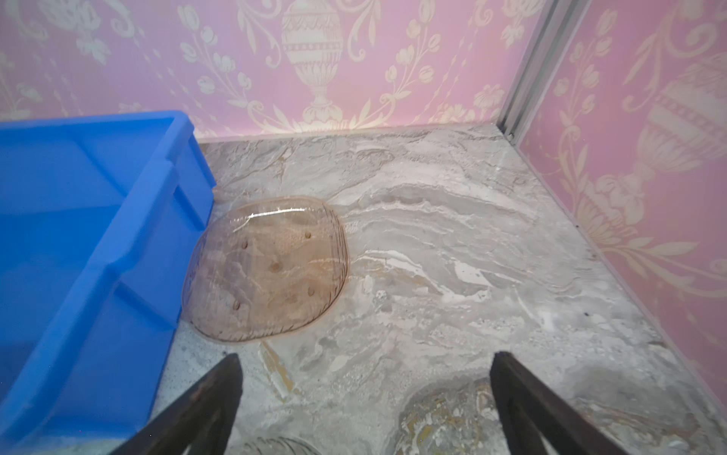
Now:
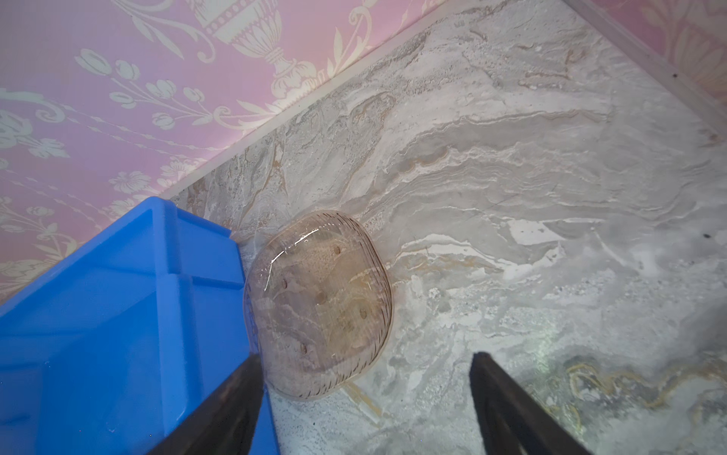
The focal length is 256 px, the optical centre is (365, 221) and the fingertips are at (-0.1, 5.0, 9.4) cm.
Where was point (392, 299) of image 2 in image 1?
[342, 288]
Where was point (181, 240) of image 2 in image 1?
[182, 155]
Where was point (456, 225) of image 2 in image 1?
[414, 250]
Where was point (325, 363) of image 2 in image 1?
[253, 325]
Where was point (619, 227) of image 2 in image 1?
[531, 290]
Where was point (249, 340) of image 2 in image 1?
[185, 278]
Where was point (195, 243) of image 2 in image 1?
[189, 166]
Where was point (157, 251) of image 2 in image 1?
[160, 147]
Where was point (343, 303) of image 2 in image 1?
[295, 278]
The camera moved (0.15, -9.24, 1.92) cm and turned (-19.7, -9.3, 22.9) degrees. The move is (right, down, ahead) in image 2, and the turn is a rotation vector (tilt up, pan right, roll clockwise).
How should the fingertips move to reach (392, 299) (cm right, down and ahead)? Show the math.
Match in image 1: (342, 288)
Lens distortion: small
With the camera's turn undone = (342, 288) rotated by (19.7, 9.3, -22.9) degrees = (393, 196)
Parallax in y = 196 - 299 = -103 px
Pixels from centre = 196 - 221 = -25 px
Depth = (focal length × move down - pixels from centre × move ahead) / parallax = (256 × (-9.24) - (-25) × 1.92) / (-103) = (-2365.44 - (-48)) / (-103) = -2317.44 / (-103) = 22.5 cm
Right of the camera ≈ 2.4 cm
Down from the camera ≈ 6.4 cm
Offset = (right, down, depth) - fingertips = (2.4, 6.4, 22.5) - (-0.1, 5.0, 9.4) = (2.5, 1.4, 13.1) cm
Is that point where the fingertips would close? no
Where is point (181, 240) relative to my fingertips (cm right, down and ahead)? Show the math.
Match in image 1: (182, 155)
Lens distortion: small
With the camera's turn undone = (182, 155) rotated by (19.7, 9.3, -22.9) degrees = (196, 138)
Parallax in y = 138 - 240 = -102 px
Pixels from centre = 138 - 221 = -83 px
Depth = (focal length × move down - pixels from centre × move ahead) / parallax = (256 × (-9.24) - (-83) × 1.92) / (-102) = (-2365.44 - (-159.36)) / (-102) = -2206.08 / (-102) = 21.6 cm
Right of the camera = (x - centre x) × depth / focal length = (181 - 365) × 21.6 / 256 = -15.5 cm
Down from the camera = (y - centre y) × depth / focal length = (240 - 221) × 21.6 / 256 = 1.6 cm
Offset = (right, down, depth) - fingertips = (-15.5, 1.6, 21.6) - (-0.1, 5.0, 9.4) = (-15.4, -3.4, 12.2) cm
Is that point where the fingertips would close? no
